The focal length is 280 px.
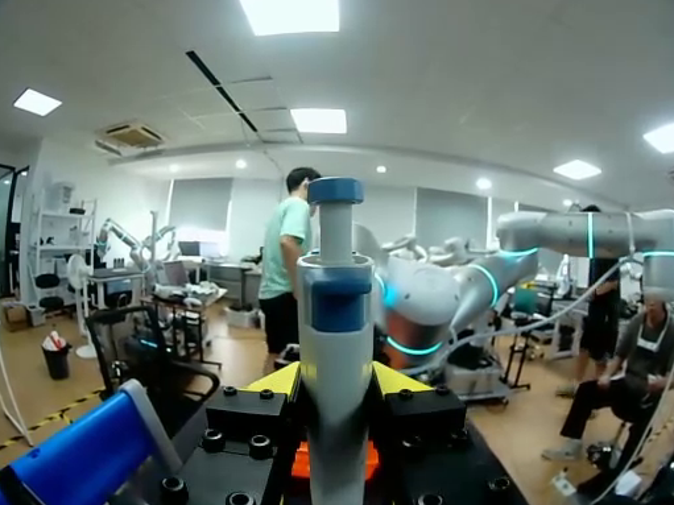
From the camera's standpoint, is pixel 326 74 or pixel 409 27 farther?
pixel 326 74

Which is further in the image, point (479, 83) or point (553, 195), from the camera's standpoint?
point (553, 195)

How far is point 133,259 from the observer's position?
84.68 inches

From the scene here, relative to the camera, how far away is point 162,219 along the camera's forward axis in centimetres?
541.2

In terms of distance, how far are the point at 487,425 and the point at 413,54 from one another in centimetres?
278.5

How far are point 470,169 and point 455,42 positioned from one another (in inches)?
105.74

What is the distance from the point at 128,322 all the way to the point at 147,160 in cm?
284.8

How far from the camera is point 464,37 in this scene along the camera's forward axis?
1322mm

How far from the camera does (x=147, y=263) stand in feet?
7.603

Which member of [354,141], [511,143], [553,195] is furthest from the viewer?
[553,195]

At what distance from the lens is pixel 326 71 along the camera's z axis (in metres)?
1.998

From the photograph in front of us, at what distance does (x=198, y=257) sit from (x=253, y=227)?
1.353 metres

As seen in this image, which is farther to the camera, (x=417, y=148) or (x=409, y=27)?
(x=417, y=148)

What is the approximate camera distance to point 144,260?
226.0cm

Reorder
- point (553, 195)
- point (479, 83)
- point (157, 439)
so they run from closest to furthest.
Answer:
point (157, 439) < point (479, 83) < point (553, 195)

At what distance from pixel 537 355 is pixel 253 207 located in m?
5.519

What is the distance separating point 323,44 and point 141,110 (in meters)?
2.235

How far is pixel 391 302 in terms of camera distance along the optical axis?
13.91 inches

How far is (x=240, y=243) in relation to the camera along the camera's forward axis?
17.735 ft

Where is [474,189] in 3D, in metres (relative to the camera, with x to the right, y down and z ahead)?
(2.620, -1.223, 4.815)

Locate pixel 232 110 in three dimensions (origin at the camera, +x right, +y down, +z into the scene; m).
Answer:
(-1.140, -1.580, 2.651)

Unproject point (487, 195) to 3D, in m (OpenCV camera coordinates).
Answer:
(3.143, -1.203, 5.187)

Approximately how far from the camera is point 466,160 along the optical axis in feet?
11.970
